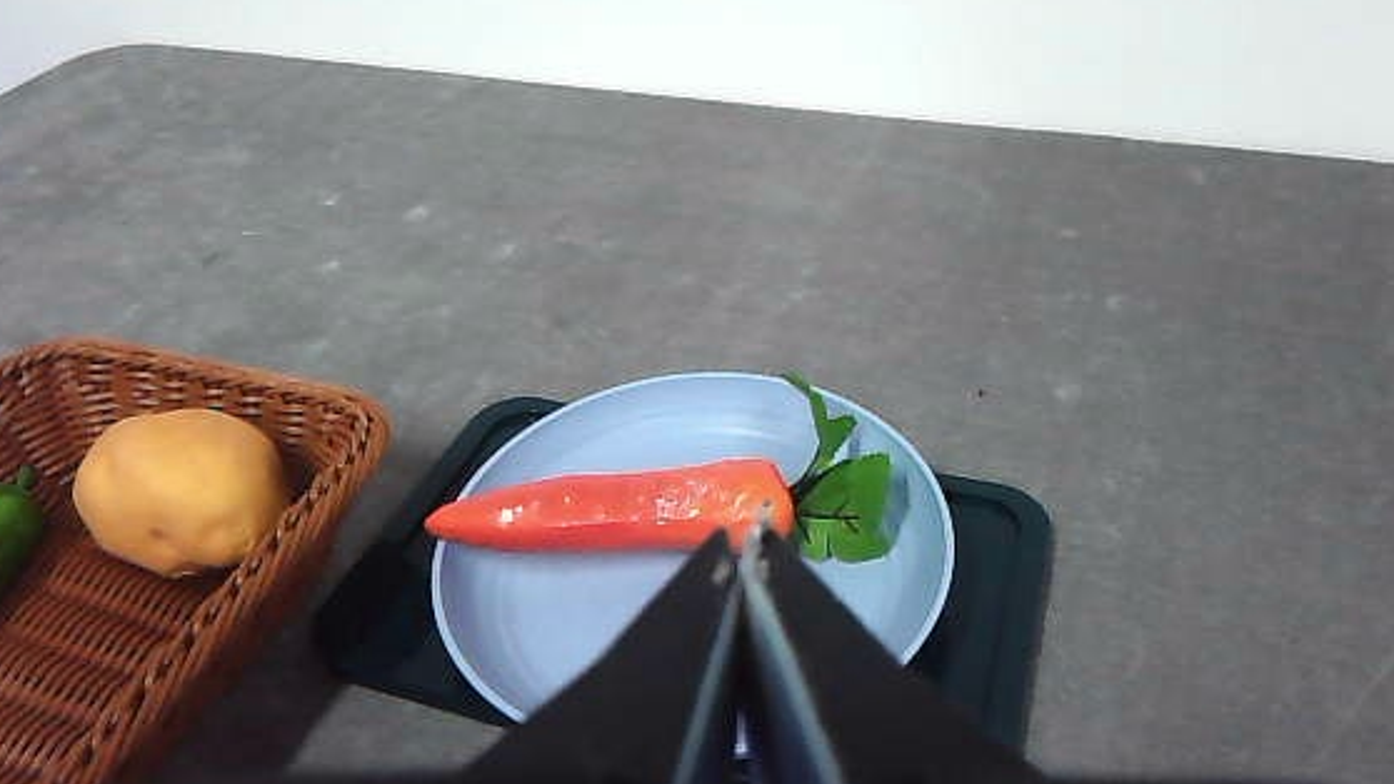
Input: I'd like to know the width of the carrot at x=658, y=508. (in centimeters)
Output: Roughly 2.8 cm
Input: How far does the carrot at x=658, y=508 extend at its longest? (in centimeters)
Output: Roughly 13.7 cm
